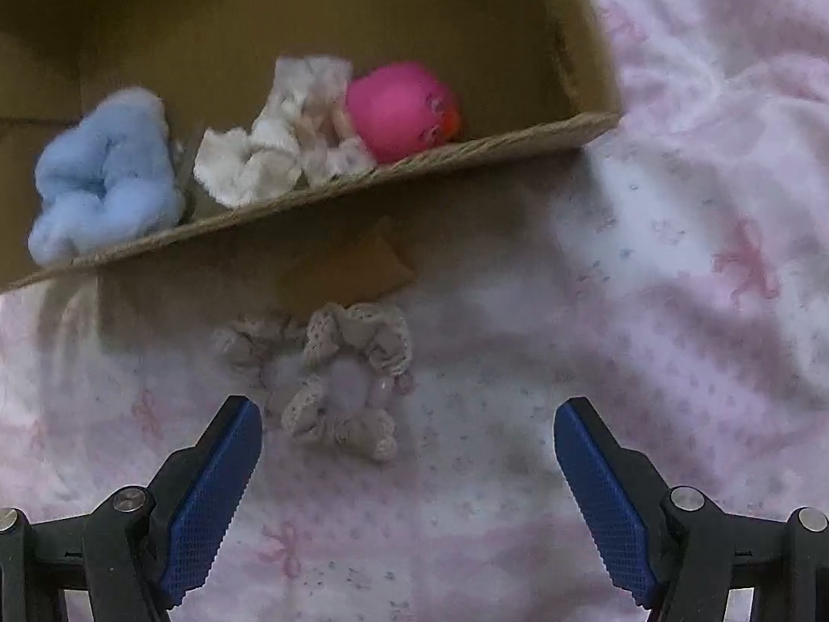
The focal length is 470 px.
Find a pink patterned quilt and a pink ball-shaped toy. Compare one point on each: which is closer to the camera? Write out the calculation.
Pink patterned quilt: at (780, 280), depth ≈ 11.2 cm
Pink ball-shaped toy: at (399, 110), depth ≈ 14.9 cm
Compare the depths: 11.2 < 14.9
Answer: pink patterned quilt
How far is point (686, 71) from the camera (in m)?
0.16
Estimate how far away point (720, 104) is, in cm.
14.9
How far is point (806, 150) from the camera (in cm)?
11.3
